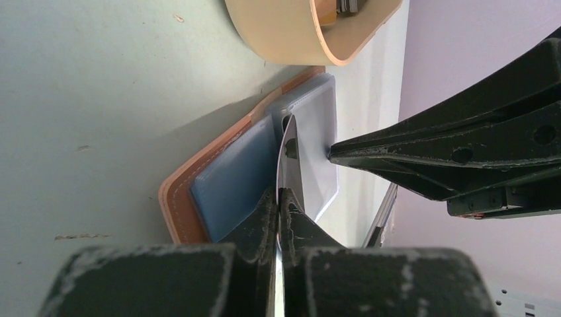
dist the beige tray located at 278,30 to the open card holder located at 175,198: 3 inches
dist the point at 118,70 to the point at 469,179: 7 inches
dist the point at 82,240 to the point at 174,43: 3 inches
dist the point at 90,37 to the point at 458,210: 8 inches
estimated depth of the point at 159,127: 4 inches
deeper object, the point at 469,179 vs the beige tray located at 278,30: The point at 469,179
